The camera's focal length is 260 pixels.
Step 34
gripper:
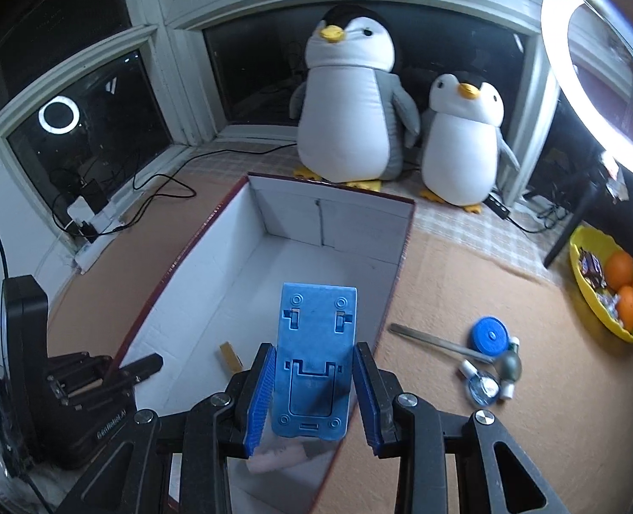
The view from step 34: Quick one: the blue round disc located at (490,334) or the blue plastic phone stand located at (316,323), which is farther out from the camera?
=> The blue round disc.
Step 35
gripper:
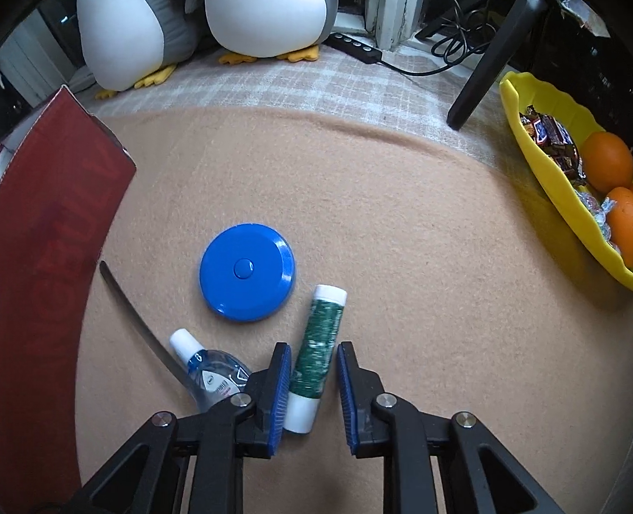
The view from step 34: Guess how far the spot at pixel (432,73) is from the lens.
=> 0.324 meters.
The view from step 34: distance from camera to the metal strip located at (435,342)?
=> 0.244 meters.
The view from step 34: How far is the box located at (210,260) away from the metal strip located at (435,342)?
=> 0.253 meters.
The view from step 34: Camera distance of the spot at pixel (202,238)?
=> 0.240 meters.
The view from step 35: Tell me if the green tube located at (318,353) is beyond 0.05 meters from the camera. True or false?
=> True.
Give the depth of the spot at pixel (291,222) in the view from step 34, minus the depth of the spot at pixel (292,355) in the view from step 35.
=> 0.203 meters.
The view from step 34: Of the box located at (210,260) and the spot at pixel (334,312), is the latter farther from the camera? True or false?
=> False.
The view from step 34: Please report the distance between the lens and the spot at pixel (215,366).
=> 0.249 meters.
